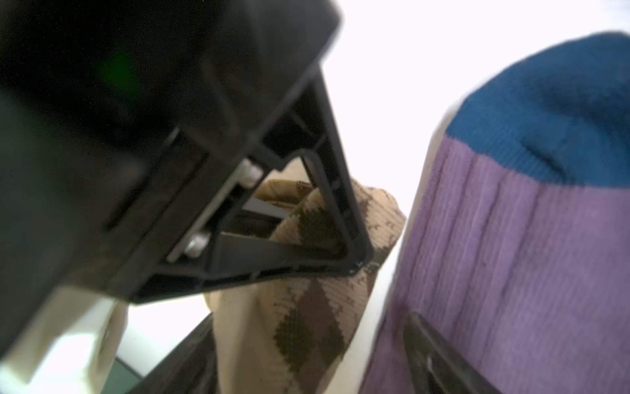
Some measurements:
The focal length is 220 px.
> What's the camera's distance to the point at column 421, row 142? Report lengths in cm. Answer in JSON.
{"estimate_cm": 10.8}
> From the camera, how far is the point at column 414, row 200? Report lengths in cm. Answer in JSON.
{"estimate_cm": 11.0}
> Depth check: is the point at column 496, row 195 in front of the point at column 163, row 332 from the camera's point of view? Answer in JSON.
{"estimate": true}
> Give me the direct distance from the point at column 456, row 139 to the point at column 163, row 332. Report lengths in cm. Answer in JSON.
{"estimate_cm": 29.6}
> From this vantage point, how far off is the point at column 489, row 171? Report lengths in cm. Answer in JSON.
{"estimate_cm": 8.8}
